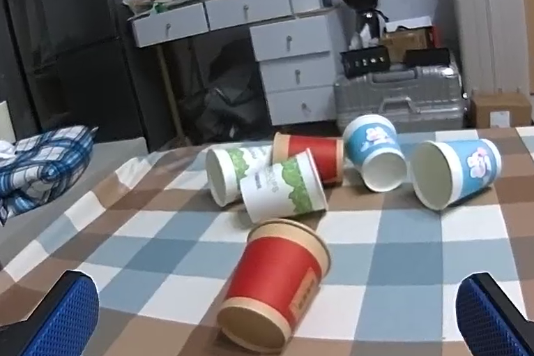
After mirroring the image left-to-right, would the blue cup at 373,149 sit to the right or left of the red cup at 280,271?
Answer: left
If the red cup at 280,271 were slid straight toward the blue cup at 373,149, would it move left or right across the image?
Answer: right
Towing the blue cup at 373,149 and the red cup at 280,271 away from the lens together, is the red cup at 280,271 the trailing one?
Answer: yes
